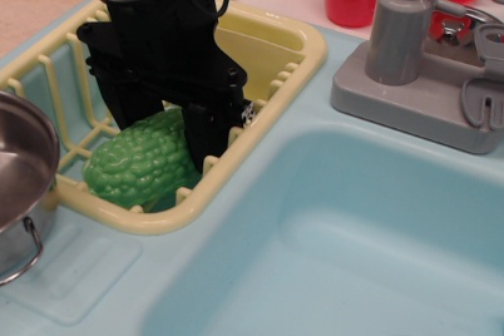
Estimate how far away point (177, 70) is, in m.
0.362
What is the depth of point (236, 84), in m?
0.350
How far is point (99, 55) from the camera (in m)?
0.405
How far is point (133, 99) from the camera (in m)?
0.412
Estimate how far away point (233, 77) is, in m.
0.354
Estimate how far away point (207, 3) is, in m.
0.369
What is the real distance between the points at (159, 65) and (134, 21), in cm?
2.4
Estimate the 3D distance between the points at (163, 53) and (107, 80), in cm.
4.9
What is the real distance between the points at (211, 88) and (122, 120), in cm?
6.9
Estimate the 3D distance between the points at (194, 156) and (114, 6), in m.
0.095
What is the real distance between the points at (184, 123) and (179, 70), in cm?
2.8
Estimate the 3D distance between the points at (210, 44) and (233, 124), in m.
0.041
